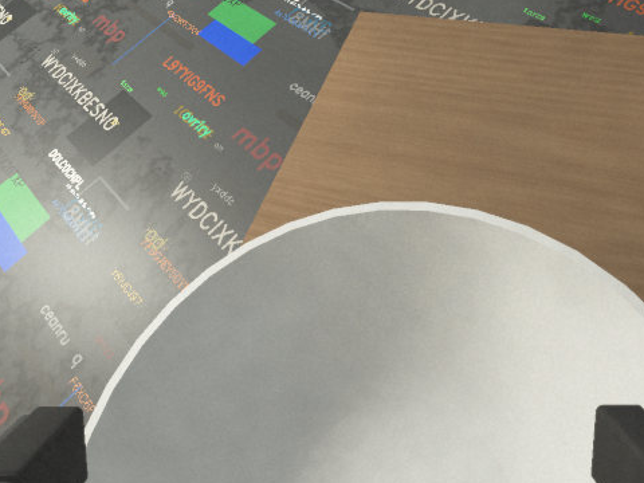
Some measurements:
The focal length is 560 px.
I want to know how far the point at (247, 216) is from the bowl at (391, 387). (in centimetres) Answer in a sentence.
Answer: My estimate is 10.4 cm.
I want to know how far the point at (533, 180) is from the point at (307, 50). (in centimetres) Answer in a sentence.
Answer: My estimate is 14.2 cm.
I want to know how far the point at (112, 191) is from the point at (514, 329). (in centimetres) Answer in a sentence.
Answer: My estimate is 20.8 cm.
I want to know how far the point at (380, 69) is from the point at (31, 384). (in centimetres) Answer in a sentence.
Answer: My estimate is 21.3 cm.
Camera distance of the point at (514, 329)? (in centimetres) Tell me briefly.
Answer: Somewhere near 18.0 cm.
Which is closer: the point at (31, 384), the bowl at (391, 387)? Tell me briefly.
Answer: the bowl at (391, 387)
